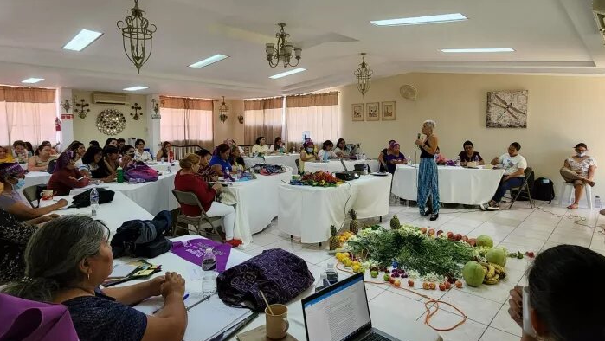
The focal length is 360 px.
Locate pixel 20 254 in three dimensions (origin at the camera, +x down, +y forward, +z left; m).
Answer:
(0.52, 2.35, 1.80)

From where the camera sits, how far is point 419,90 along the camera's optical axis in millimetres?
8166

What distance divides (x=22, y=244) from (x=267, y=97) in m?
9.97

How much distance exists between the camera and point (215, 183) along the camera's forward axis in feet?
14.7

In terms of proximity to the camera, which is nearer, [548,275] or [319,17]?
[548,275]

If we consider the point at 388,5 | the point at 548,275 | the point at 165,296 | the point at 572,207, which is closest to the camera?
the point at 548,275

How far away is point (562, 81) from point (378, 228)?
4.80 metres

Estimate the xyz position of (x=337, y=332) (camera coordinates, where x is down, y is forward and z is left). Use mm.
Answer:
(577, 1311, -126)

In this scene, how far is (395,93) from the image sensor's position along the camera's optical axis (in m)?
8.62

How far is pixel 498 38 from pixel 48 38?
5768 millimetres

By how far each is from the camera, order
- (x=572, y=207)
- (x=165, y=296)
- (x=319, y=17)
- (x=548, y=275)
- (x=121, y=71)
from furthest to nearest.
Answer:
(x=121, y=71), (x=572, y=207), (x=319, y=17), (x=165, y=296), (x=548, y=275)

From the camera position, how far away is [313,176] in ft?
15.2

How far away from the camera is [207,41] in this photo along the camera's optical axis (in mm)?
5198

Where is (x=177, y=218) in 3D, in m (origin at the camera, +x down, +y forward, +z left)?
(0.53, 4.11, 1.41)

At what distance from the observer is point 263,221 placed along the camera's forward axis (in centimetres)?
498

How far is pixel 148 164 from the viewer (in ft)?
21.7

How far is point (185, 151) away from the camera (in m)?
11.8

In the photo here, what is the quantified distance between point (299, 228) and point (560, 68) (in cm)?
508

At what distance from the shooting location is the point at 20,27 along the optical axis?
13.7ft

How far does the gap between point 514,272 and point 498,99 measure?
4696 millimetres

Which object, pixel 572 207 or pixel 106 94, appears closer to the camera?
pixel 572 207

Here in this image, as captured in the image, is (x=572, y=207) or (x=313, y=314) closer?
(x=313, y=314)

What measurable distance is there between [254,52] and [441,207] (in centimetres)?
431
